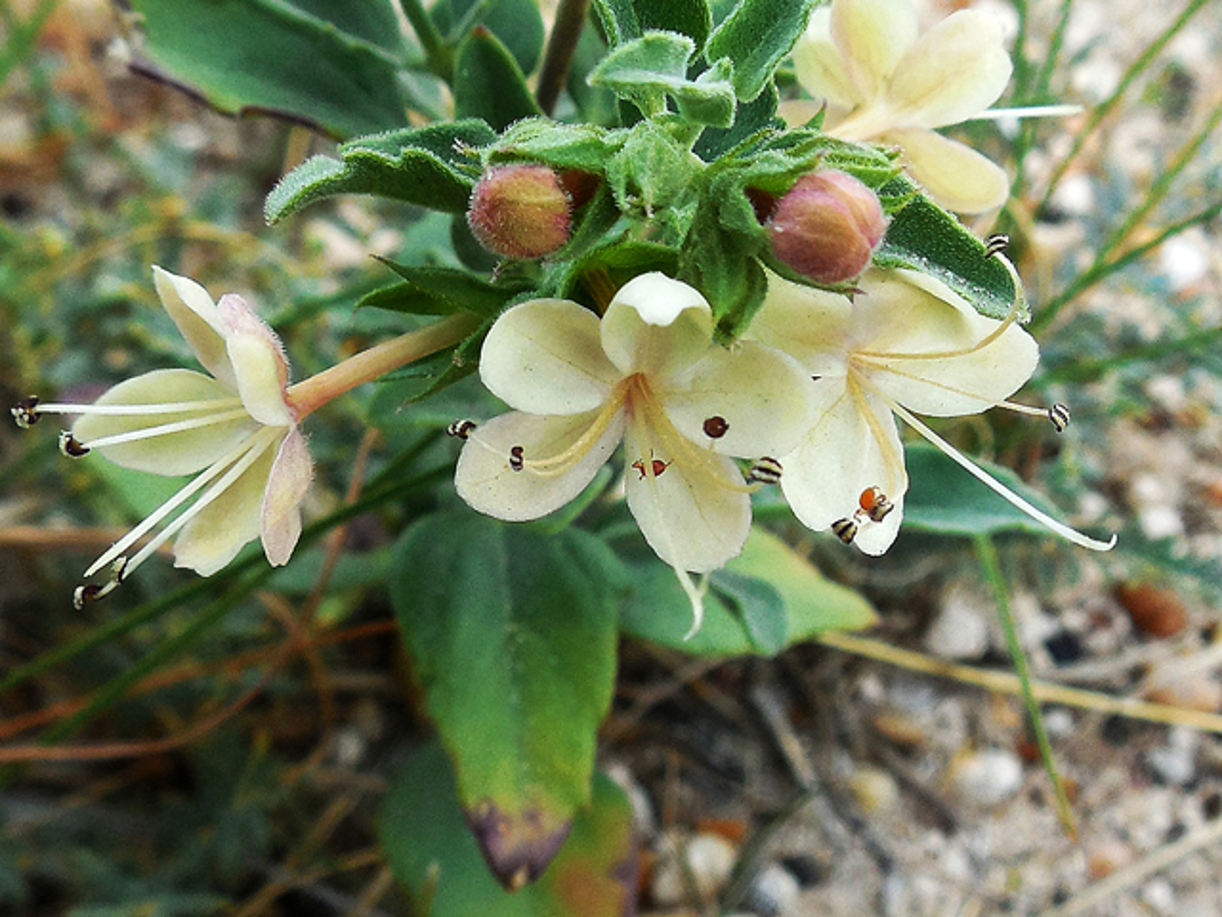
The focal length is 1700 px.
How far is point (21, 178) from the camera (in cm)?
26.7
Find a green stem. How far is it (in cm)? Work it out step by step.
Location: (1024, 673)
Endpoints: (982, 535), (1074, 837)
Apparent span = √((1074 − 982)² + (837 − 535)²) = 316 px
Real span ≈ 3.5 cm
Depth = focal length × real span / apparent span = 1700 × 3.5 / 316 = 18.8 cm
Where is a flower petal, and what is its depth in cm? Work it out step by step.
Location: (944, 344)
Endpoints: (858, 312), (1022, 384)
Apparent span = √((1022 − 858)² + (384 − 312)²) = 179 px
Real span ≈ 1.4 cm
Depth = focal length × real span / apparent span = 1700 × 1.4 / 179 = 13.3 cm
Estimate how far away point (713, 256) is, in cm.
12.1
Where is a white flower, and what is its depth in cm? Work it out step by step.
Location: (881, 384)
Endpoints: (839, 533), (930, 277)
Apparent span = √((930 − 839)² + (533 − 277)²) = 272 px
Real span ≈ 2.1 cm
Depth = focal length × real span / apparent span = 1700 × 2.1 / 272 = 13.1 cm
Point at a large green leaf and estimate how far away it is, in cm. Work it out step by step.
Location: (510, 671)
Endpoints: (487, 518), (537, 874)
Apparent span = √((537 − 487)² + (874 − 518)²) = 359 px
Real span ≈ 3.4 cm
Depth = focal length × real span / apparent span = 1700 × 3.4 / 359 = 16.1 cm
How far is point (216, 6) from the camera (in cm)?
16.3
